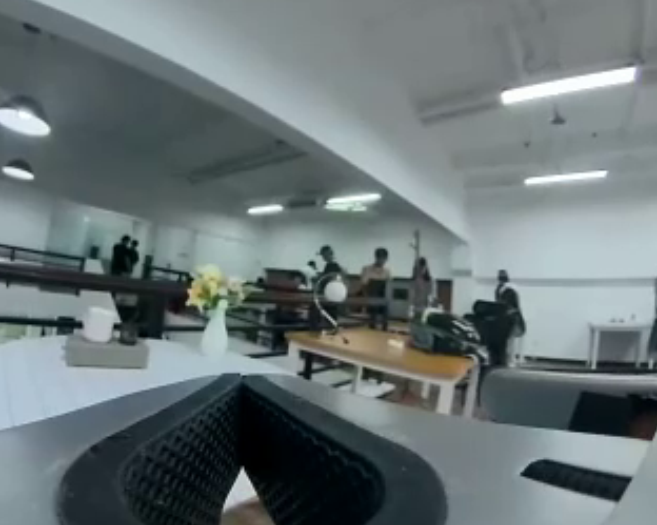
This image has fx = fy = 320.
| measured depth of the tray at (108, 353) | 0.7 meters |
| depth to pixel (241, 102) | 1.7 meters |
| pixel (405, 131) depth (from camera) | 3.8 meters |
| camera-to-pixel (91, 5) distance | 0.9 meters |
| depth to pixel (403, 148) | 3.7 meters |
